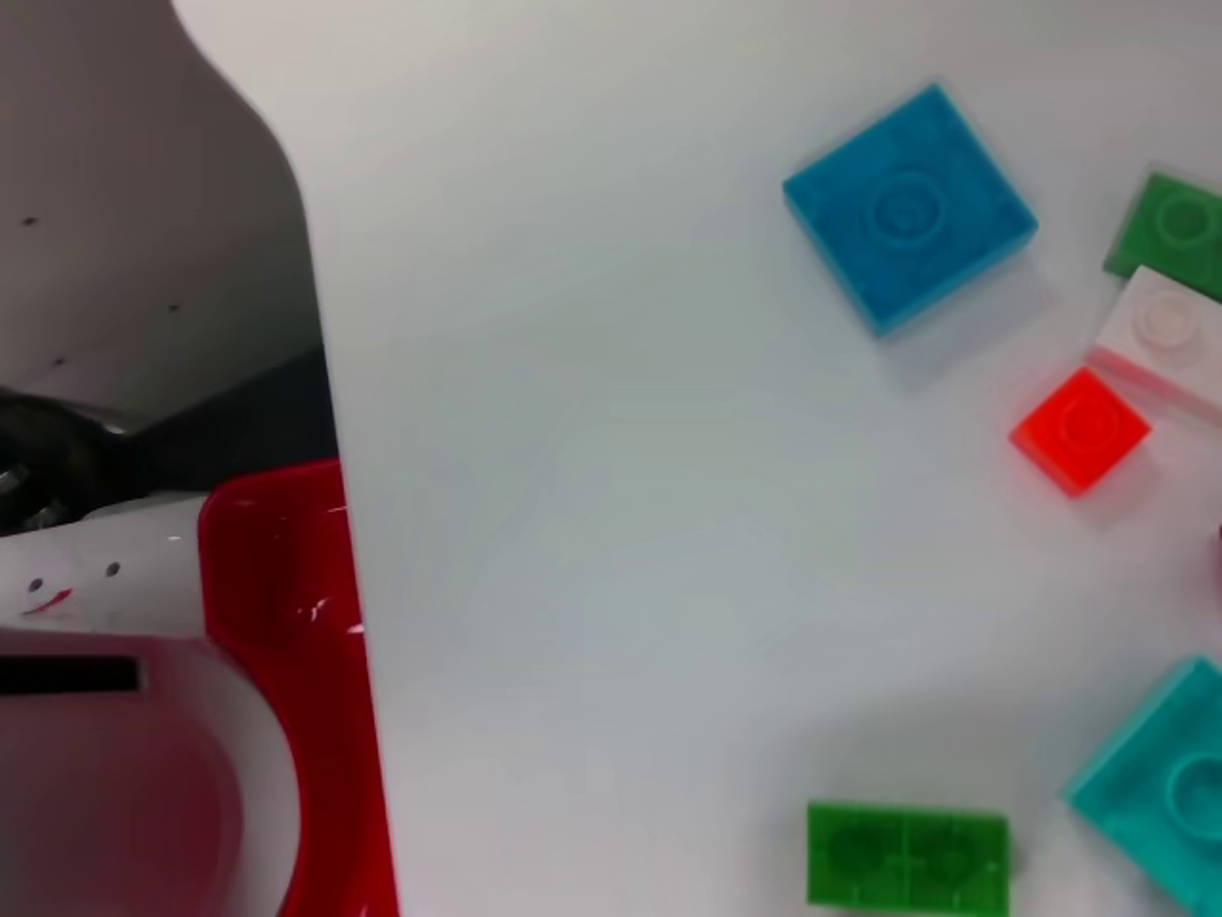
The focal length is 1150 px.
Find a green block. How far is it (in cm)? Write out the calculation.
Position in the image: (923, 860)
Edges: (808, 854), (1006, 864)
Size in the image = sqrt((1006 - 808)^2 + (864 - 854)^2) = 198 px
Actual size ≈ 3.1 cm
Depth = focal length * actual size / size in the image = 1150 * 3.1 / 198 = 18.0 cm
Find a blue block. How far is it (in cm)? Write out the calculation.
Position in the image: (909, 209)
Edges: (829, 262), (987, 159)
Size in the image = sqrt((987 - 829)^2 + (262 - 159)^2) = 189 px
Actual size ≈ 3.2 cm
Depth = focal length * actual size / size in the image = 1150 * 3.2 / 189 = 19.5 cm
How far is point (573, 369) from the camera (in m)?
0.22
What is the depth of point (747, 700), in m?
0.20
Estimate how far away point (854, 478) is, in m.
0.21
